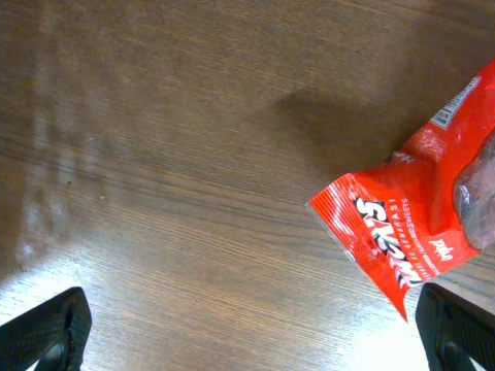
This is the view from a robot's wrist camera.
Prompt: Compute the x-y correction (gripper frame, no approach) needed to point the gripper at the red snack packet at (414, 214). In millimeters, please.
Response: 87 to the right, 21 down

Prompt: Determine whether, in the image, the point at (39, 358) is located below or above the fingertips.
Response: below

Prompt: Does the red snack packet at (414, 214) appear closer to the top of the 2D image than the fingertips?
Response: yes

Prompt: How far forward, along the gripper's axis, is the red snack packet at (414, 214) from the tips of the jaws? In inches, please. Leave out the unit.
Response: 3

